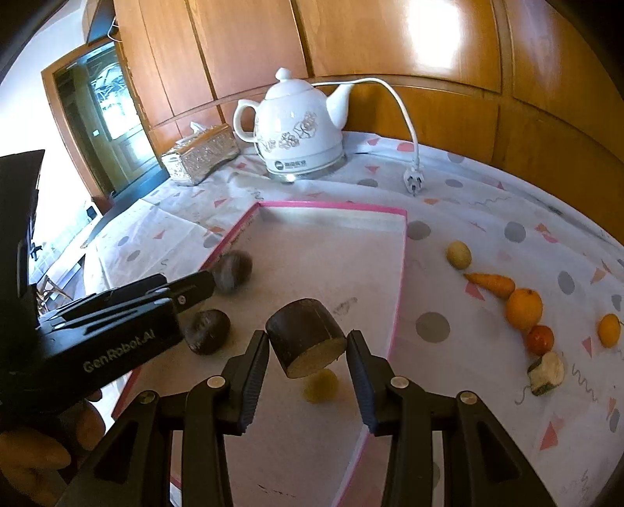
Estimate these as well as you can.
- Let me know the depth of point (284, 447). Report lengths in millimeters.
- 131 millimeters
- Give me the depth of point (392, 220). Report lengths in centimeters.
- 24.1 centimeters
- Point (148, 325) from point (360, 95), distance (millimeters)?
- 488 millimeters
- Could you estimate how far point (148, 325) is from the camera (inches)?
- 3.0 inches
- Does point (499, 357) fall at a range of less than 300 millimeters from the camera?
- Yes
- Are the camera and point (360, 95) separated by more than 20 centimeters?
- Yes
